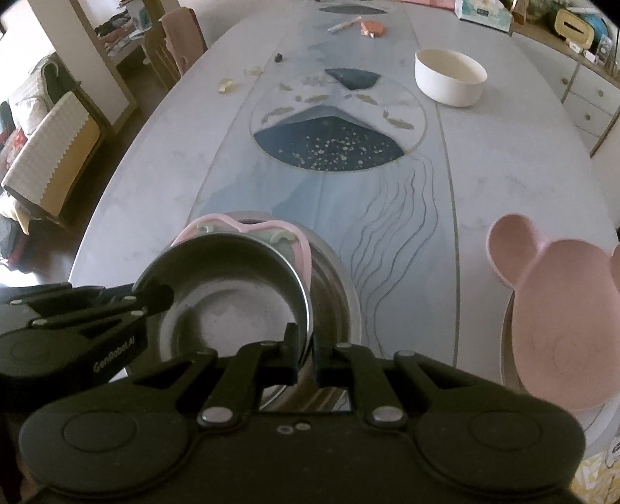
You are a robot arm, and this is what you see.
Using depth, how far is point 516,322 from point 487,317 in m? Digits only.
Answer: 0.054
I'd like to know which is nearer the camera: point 174,216 or point 487,317.
Answer: point 487,317
From this vantage point, how far off is point 214,100 in m? Digits only.
Answer: 0.407
I need the depth offset of point 341,172 relative to point 516,322, please. Measure in m. Digits only.
Answer: 0.136
What distance is there between point 174,216 and point 285,212 in m? Digits only.
Answer: 0.136
Could you estimate how far point 285,212 is from the camera in m? Digits only.
Answer: 0.298
Depth to point 347,219, please. Measure in m. Digits only.
Answer: 0.285
